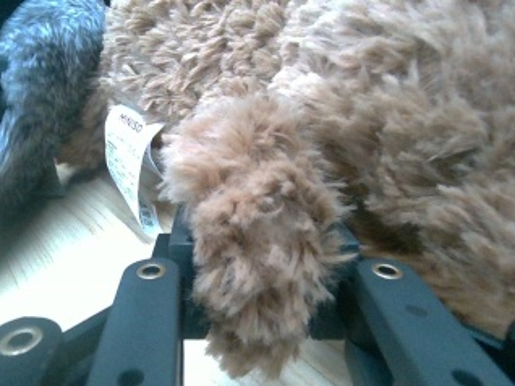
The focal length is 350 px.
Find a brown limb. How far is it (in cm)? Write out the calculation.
Pixel: (256, 244)
Edge pixels: (194, 254), (342, 211)
Span in the image = sqrt((342 - 194)^2 + (254 - 211)^2) = 154 px
Physical span ≈ 3.3 cm
Depth = focal length * physical span / span in the image = 350 * 3.3 / 154 = 7.5 cm
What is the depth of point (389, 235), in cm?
8.8
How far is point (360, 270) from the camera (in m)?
0.072
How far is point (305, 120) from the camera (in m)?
0.087
